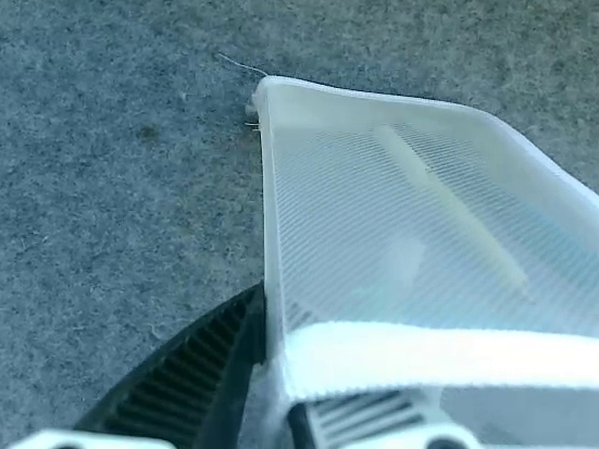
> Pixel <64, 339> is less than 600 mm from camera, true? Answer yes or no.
yes
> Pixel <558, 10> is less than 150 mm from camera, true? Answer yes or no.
no
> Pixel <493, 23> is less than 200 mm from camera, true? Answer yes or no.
no
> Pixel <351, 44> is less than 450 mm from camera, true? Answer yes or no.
yes
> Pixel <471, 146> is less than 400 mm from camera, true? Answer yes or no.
yes
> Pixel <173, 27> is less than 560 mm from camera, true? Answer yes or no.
yes
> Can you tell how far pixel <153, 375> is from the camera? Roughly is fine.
It's roughly 96 mm from the lens.
